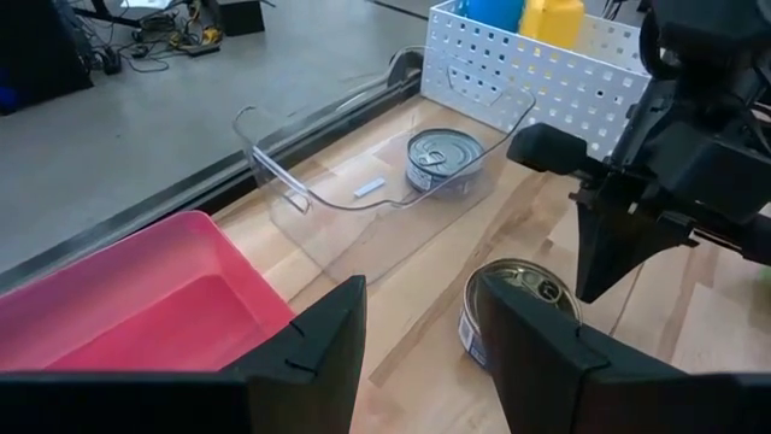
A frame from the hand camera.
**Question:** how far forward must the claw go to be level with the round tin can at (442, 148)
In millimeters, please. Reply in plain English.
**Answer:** 336 mm from the fingertips.

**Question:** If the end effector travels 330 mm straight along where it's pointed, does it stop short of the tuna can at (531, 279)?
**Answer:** no

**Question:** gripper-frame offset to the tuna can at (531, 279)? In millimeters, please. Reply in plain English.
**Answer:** It's 89 mm right, 76 mm down and 146 mm forward.

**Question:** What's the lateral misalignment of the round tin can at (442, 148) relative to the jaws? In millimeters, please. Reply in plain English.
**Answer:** About 48 mm right, I think.

